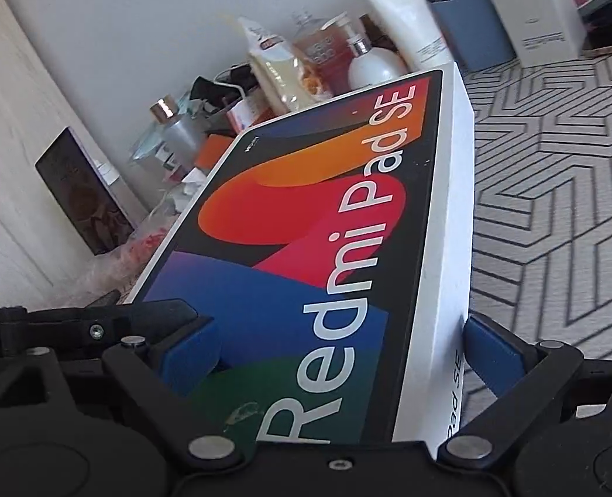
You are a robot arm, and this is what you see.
Query: Compute the depth difference, the spot at pixel [39, 187] minus the spot at pixel [74, 343].
(a) 1.61 m
(b) 2.78 m
(c) 0.93 m
Result: c
Query: Which object has the greater depth, the lid located at [347, 227] or the spot at pixel [3, 47]?
(a) the lid located at [347, 227]
(b) the spot at pixel [3, 47]
Result: b
Query: i need the depth for the spot at pixel [5, 176]
(a) 0.68 m
(b) 0.99 m
Result: b
Query: Which of the spot at pixel [167, 323] or the spot at pixel [513, 354] is the shorter distance from the camera?
(a) the spot at pixel [167, 323]
(b) the spot at pixel [513, 354]
Result: b
Query: Between the lid located at [347, 227] and the spot at pixel [167, 323], how far is it?
(a) 0.03 m
(b) 0.08 m
(c) 0.01 m
(d) 0.04 m
Result: b
